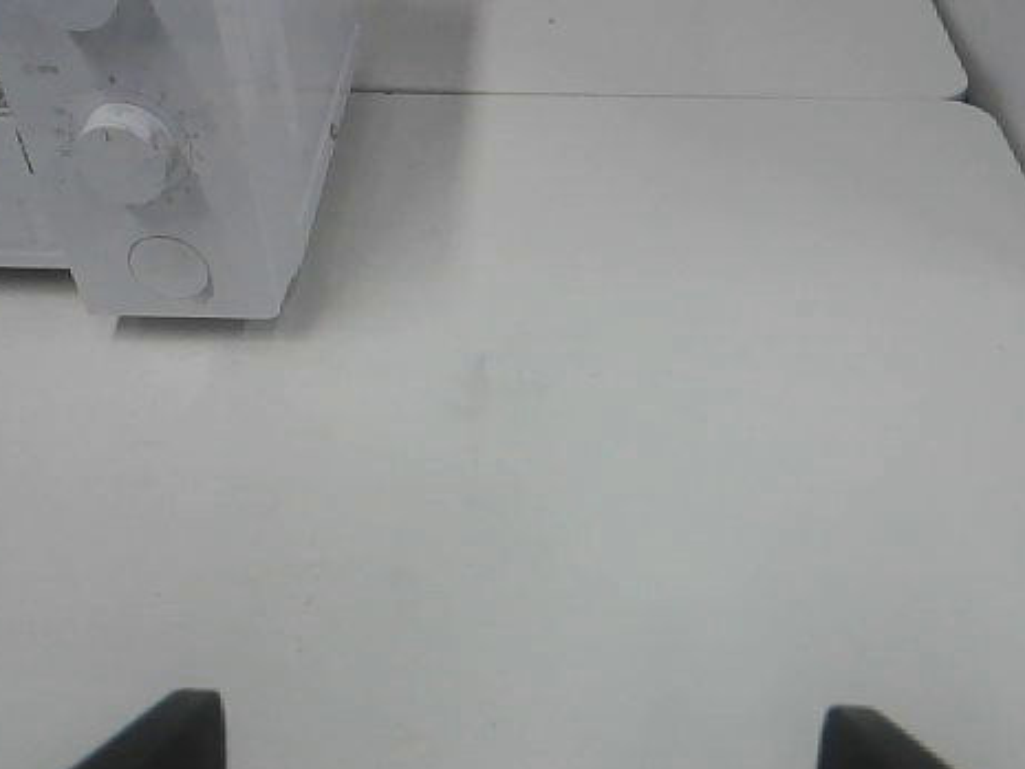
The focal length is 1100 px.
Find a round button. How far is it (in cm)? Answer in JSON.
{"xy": [166, 265], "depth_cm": 50.1}
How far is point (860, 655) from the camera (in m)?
0.410
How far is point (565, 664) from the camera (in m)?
0.409
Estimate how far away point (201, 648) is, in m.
0.416
